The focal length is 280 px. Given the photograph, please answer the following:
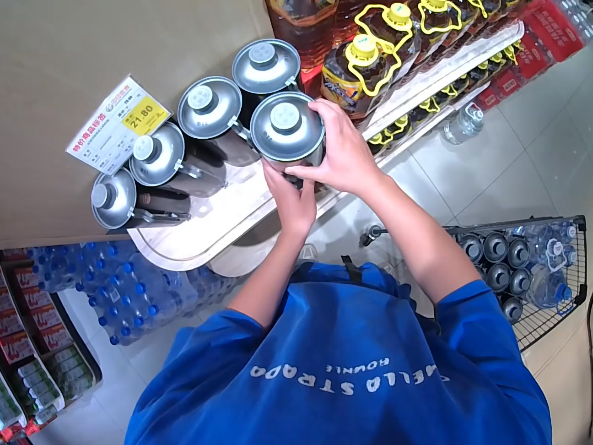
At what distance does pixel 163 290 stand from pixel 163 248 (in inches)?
7.39

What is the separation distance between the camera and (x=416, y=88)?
0.586 meters

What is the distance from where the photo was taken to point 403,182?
151.6 centimetres

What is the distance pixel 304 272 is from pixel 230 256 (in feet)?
1.594

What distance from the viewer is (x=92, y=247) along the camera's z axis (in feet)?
2.204

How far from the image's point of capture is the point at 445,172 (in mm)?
1445

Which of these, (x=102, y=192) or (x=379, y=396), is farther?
(x=102, y=192)

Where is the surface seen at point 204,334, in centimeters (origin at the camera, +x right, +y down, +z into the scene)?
(-13.5, 16.3, 37.3)

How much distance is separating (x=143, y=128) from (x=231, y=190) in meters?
0.277

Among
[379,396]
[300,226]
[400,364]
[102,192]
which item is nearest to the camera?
[379,396]

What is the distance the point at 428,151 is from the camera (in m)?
1.458

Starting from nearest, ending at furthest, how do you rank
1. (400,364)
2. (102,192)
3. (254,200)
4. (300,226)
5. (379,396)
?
(379,396) < (400,364) < (102,192) < (300,226) < (254,200)

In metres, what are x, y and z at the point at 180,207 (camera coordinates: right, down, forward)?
(-0.267, -0.037, 0.610)

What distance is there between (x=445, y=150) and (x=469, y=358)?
1.490m

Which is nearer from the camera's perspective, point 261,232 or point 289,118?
point 289,118

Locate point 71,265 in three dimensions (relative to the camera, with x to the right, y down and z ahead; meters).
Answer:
(-0.750, 0.134, 0.706)

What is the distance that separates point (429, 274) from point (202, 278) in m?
0.818

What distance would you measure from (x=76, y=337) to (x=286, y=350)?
2230mm

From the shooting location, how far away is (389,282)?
0.604m

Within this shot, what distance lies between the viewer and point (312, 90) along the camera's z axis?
0.519 m

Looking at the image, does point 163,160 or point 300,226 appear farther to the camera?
point 300,226

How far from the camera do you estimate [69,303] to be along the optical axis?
5.067 ft

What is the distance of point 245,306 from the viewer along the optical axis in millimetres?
442
